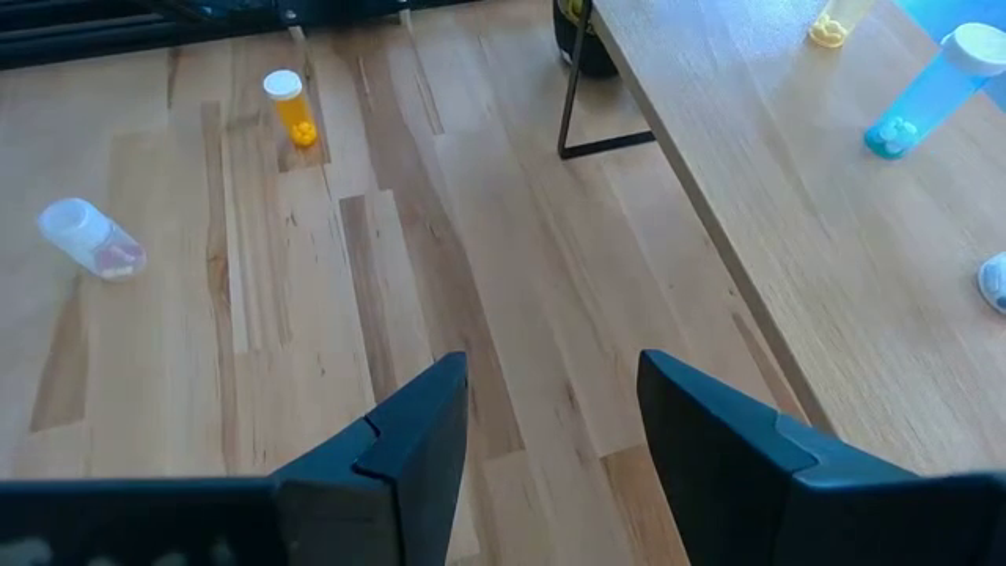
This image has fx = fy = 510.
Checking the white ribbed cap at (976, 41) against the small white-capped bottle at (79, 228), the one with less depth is the white ribbed cap.
